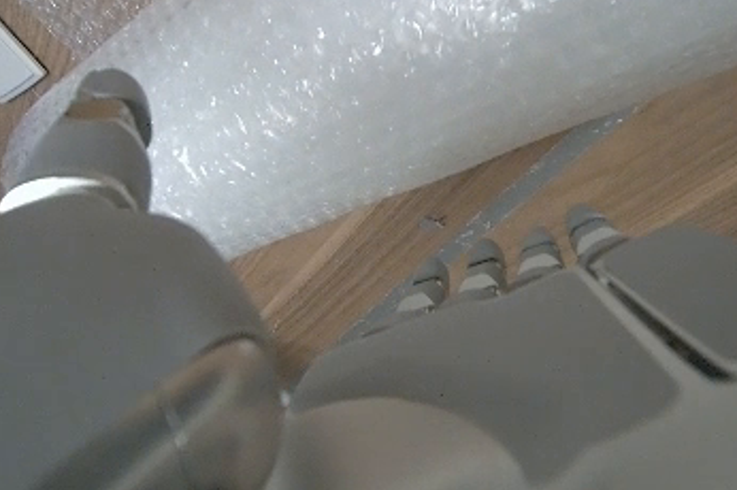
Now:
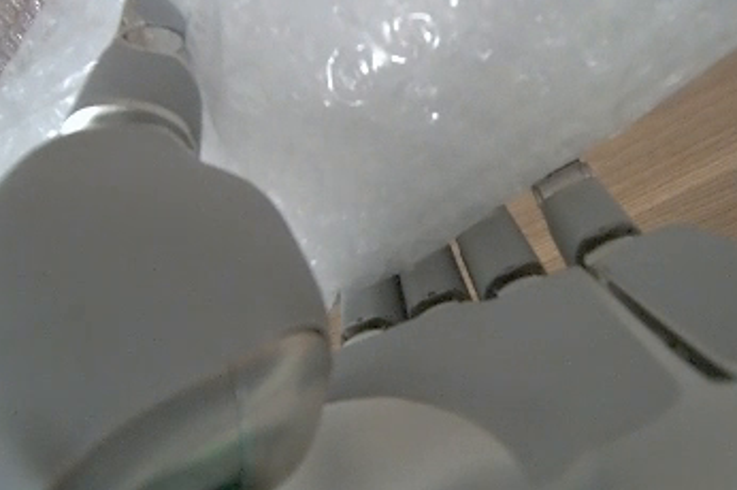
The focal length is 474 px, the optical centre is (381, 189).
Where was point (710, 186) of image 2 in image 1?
[722, 200]
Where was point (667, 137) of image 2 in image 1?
[671, 149]
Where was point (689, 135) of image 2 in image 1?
[691, 146]
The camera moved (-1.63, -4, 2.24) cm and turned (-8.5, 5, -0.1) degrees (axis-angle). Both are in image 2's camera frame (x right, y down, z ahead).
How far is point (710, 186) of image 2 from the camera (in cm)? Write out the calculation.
In image 1: (722, 200)
Lens distortion: small
With the camera's turn undone = (722, 200) rotated by (8.5, -5, 0.1) degrees = (665, 131)
Parallax in y = 131 - 186 = -55 px
Pixels from centre = 131 - 189 = -58 px
Depth = (focal length × move down - pixels from centre × move ahead) / parallax = (474 × (-4) - (-58) × 2.24) / (-55) = (-1896 - (-129.92)) / (-55) = -1766.08 / (-55) = 32.1 cm
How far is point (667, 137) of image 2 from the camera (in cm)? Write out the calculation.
In image 1: (671, 149)
Lens distortion: small
With the camera's turn undone = (671, 149) rotated by (8.5, -5, 0.1) degrees = (623, 81)
Parallax in y = 81 - 137 = -56 px
Pixels from centre = 81 - 189 = -108 px
Depth = (focal length × move down - pixels from centre × move ahead) / parallax = (474 × (-4) - (-108) × 2.24) / (-56) = (-1896 - (-241.92)) / (-56) = -1654.08 / (-56) = 29.5 cm
